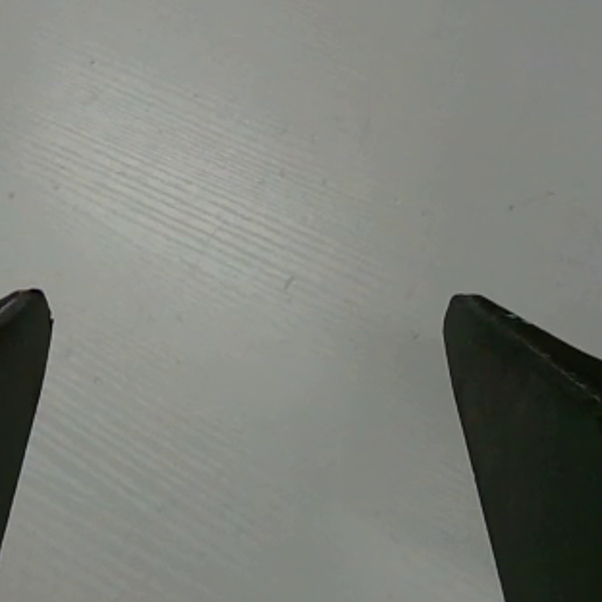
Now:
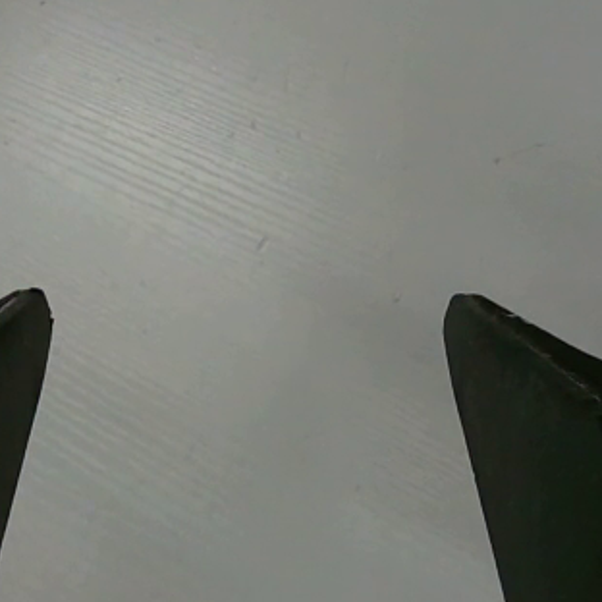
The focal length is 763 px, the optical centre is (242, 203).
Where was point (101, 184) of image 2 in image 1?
[141, 225]
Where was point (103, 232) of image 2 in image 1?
[142, 270]
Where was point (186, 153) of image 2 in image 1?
[220, 198]
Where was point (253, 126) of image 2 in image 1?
[282, 174]
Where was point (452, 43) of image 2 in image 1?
[468, 99]
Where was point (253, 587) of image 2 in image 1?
out of view
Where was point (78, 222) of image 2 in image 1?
[119, 260]
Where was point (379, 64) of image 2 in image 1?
[399, 118]
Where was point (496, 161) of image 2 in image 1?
[510, 208]
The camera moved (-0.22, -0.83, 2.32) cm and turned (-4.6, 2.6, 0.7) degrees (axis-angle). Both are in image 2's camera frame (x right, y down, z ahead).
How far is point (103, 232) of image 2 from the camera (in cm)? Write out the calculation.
Match in image 1: (142, 270)
Lens distortion: small
Corrected for the turn = (142, 270) rotated by (4.6, -2.6, -0.7) degrees = (107, 210)
Disparity in y = 210 − 232 = -22 px
Pixels from centre = 210 − 203 = 7 px
Depth = (focal length × move down − pixels from centre × move ahead) ÷ disparity = (763 × (-0.83) − 7 × 2.32) ÷ (-22) = (-633.29 − 16.24) ÷ (-22) = -649.53 ÷ (-22) = 29.5 cm
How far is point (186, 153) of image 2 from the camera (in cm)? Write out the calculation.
Match in image 1: (220, 198)
Lens distortion: small
Corrected for the turn = (220, 198) rotated by (4.6, -2.6, -0.7) degrees = (185, 137)
Disparity in y = 137 − 153 = -16 px
Pixels from centre = 137 − 203 = -66 px
Depth = (focal length × move down − pixels from centre × move ahead) ÷ disparity = (763 × (-0.83) − (-66) × 2.32) ÷ (-16) = (-633.29 − (-153.12)) ÷ (-16) = -480.17 ÷ (-16) = 30.0 cm
